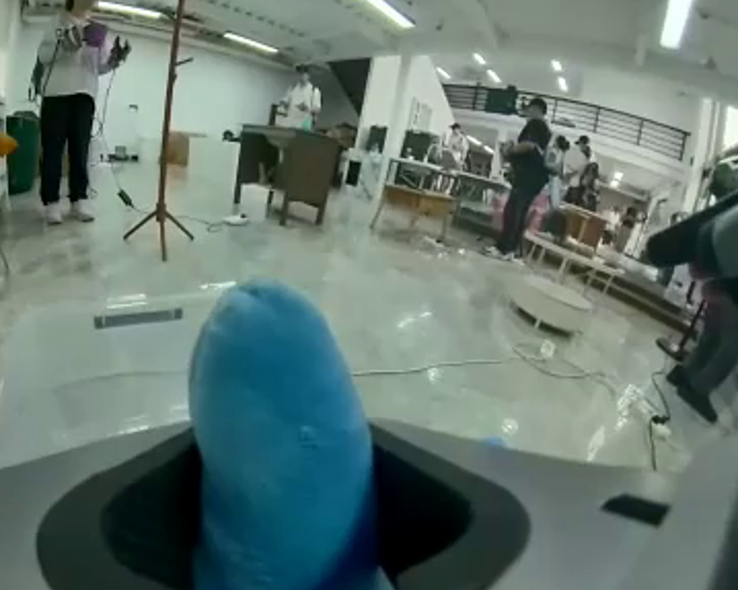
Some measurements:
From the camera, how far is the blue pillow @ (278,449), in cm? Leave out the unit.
6.6
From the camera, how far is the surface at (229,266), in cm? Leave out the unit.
141.6
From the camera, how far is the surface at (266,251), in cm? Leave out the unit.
174.0
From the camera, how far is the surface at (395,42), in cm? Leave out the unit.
459.6
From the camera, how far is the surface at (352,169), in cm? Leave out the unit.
545.3
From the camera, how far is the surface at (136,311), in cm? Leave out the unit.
47.9
